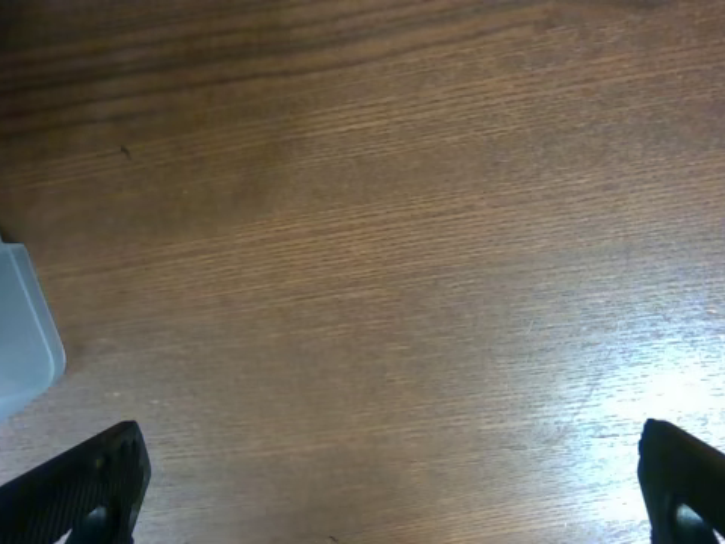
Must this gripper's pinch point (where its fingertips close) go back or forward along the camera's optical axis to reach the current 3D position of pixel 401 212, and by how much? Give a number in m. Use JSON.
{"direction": "forward", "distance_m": 0.134}

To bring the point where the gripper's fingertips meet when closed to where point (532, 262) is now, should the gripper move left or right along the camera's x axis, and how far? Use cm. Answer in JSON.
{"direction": "right", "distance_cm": 7.6}

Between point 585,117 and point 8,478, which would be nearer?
point 585,117

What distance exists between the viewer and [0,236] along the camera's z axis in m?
0.25

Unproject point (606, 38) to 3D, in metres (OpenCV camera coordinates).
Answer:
(0.108, -0.103, 0.210)

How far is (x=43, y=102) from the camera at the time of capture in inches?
9.24

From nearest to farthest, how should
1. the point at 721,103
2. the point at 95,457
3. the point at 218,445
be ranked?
1. the point at 95,457
2. the point at 721,103
3. the point at 218,445

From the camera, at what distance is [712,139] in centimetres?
21.2

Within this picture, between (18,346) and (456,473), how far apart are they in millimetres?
231

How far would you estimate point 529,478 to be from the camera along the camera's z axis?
24.3 centimetres

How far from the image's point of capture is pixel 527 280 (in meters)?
0.23

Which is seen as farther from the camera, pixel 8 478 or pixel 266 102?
pixel 8 478

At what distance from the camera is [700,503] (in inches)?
2.93

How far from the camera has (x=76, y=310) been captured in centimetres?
24.9

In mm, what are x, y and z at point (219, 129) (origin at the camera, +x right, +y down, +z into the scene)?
(-66, -66, 230)

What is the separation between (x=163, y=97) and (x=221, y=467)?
18.5cm

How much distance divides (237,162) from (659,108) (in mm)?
193

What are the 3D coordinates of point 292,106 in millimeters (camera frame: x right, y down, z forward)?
(-32, -76, 225)

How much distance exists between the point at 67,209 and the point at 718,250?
0.31m

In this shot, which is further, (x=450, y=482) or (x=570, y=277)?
(x=450, y=482)

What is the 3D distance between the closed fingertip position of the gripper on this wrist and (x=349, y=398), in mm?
152

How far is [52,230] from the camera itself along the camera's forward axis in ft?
0.80

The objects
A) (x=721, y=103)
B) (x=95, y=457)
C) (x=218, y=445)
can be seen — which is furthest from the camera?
(x=218, y=445)

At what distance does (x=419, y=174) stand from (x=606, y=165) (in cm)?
8.5

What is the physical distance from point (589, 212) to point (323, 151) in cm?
12.6

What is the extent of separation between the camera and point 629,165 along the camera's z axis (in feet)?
0.71

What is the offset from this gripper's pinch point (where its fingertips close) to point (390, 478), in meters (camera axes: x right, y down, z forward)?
(0.011, 0.070, 0.154)
